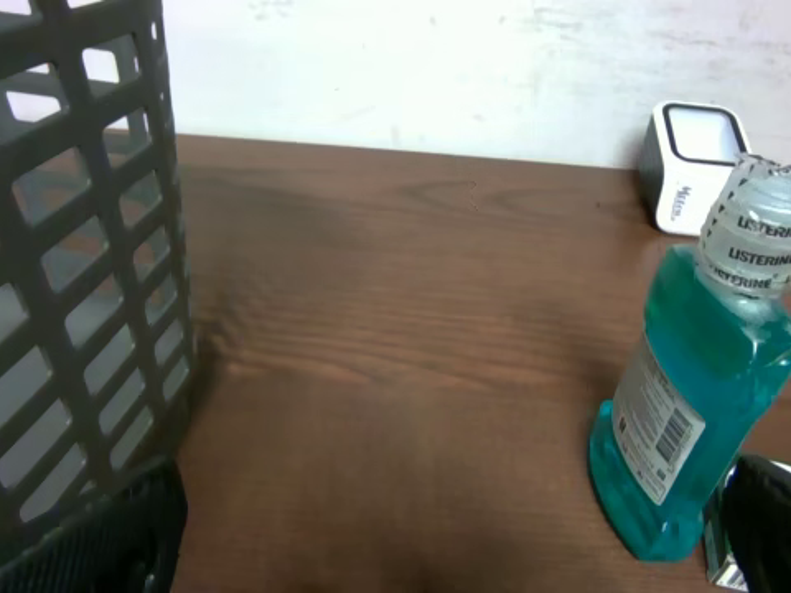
Operator: With respect to the gripper, is the bottle located on the left or on the right?
Robot: Hmm, right.
Operator: Along the approach axis, how far is the bottle ahead of the jaws? Round it.
Robot: The bottle is 0.09 m ahead.
